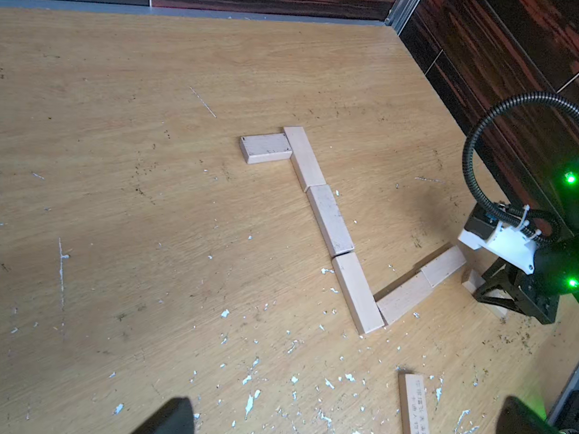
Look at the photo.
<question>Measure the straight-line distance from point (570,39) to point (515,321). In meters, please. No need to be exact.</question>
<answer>0.44 metres</answer>
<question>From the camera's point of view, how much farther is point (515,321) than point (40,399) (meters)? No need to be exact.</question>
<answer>0.17 metres</answer>
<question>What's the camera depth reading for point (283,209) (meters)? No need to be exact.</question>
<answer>0.39 metres</answer>
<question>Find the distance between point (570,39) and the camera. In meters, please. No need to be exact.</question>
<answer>0.46 metres</answer>
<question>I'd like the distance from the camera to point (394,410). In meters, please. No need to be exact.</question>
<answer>0.32 metres</answer>
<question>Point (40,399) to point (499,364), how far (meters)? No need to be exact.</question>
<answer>0.49 metres</answer>
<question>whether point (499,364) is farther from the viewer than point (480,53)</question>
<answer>no</answer>
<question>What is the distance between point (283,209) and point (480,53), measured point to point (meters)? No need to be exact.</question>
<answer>0.52 metres</answer>
